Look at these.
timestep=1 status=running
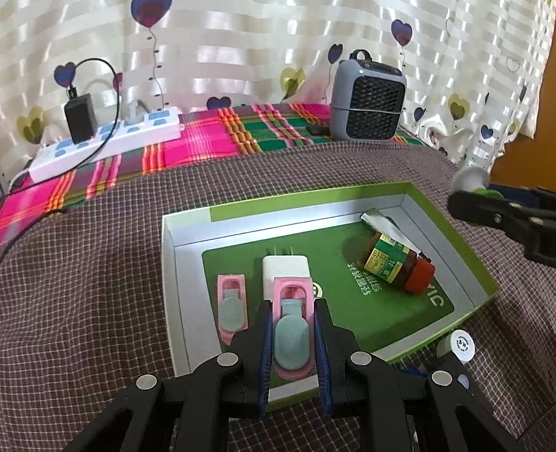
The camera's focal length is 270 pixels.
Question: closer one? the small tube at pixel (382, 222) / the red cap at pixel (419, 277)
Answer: The red cap.

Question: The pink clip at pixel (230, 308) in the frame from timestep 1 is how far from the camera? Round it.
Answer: That's 15 centimeters.

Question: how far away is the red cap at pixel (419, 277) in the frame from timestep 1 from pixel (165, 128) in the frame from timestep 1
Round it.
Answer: The distance is about 36 centimeters.

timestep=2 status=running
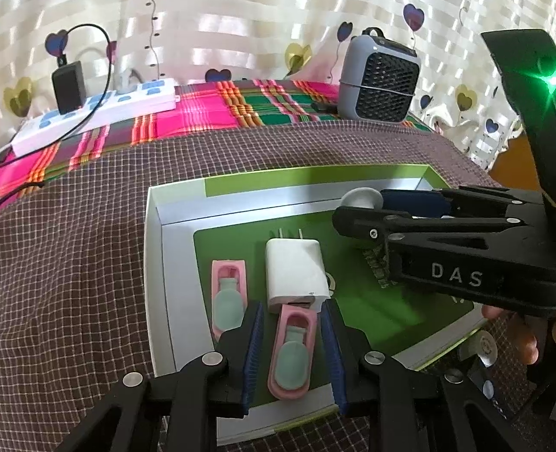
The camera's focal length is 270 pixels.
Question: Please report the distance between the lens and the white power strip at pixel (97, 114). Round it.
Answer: The camera is 26 centimeters from the white power strip at pixel (97, 114).

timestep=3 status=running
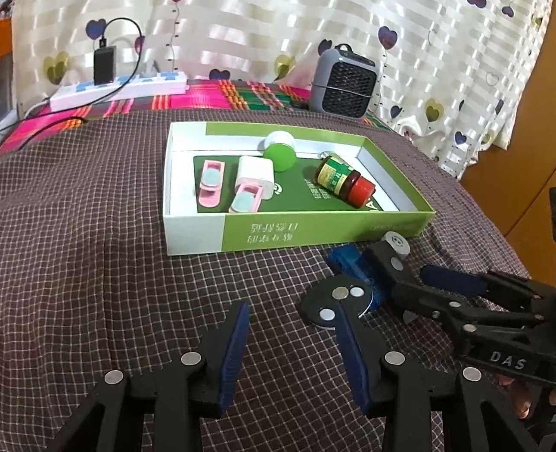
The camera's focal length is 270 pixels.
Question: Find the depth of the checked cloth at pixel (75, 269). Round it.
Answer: Approximately 14 centimeters.

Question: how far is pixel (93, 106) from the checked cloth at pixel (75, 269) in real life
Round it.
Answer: It comes to 33 centimeters.

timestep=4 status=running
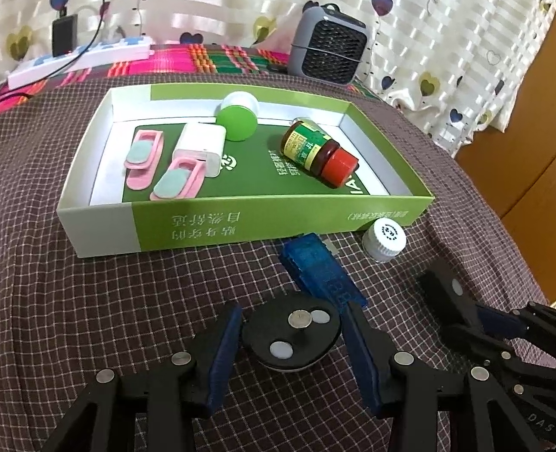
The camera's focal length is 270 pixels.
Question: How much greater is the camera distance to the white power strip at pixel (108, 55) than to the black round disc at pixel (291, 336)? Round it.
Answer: The white power strip at pixel (108, 55) is farther by 17 centimeters.

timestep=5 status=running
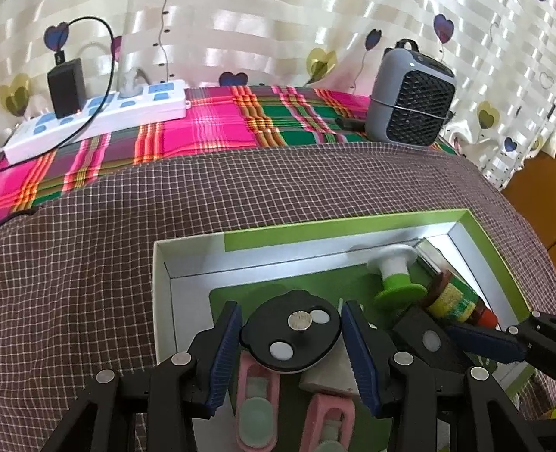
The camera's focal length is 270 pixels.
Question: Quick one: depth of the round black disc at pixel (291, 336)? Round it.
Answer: The camera is 11 centimeters from the round black disc at pixel (291, 336).

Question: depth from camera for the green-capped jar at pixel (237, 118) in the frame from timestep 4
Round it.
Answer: It's about 19 centimeters away.

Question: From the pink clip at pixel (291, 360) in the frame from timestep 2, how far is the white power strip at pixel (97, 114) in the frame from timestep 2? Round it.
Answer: It comes to 35 centimeters.

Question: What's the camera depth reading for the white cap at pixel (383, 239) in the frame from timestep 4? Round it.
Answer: It's about 16 centimeters away.

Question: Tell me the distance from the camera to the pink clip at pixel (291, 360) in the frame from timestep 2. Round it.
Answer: Roughly 10 centimeters from the viewpoint.

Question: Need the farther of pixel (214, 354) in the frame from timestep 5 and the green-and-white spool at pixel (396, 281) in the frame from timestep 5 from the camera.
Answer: The green-and-white spool at pixel (396, 281) in the frame from timestep 5 is further away.

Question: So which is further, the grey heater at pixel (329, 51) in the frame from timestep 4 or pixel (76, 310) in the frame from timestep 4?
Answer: The grey heater at pixel (329, 51) in the frame from timestep 4 is the more distant one.

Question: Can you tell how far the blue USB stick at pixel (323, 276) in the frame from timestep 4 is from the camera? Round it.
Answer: Close to 13 centimeters.

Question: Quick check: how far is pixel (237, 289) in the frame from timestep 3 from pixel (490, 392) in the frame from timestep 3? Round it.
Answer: Straight line: 15 centimeters.

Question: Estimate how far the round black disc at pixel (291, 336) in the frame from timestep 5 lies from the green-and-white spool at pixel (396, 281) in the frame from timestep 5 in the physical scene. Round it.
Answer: Roughly 7 centimeters in a straight line.

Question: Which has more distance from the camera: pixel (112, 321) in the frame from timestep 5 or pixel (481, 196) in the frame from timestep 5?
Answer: Farther: pixel (481, 196) in the frame from timestep 5

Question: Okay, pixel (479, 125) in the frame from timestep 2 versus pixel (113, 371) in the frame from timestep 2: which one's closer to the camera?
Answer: pixel (113, 371) in the frame from timestep 2

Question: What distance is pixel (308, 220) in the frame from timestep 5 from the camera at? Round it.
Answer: Roughly 20 centimeters from the viewpoint.

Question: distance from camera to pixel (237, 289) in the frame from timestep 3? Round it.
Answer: About 16 centimeters.

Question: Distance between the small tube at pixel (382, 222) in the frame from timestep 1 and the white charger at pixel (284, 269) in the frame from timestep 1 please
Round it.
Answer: About 11 centimeters apart.

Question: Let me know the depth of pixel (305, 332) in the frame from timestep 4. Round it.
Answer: Roughly 11 centimeters from the viewpoint.

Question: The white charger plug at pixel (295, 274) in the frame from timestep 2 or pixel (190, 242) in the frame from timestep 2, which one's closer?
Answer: The white charger plug at pixel (295, 274) in the frame from timestep 2 is closest.

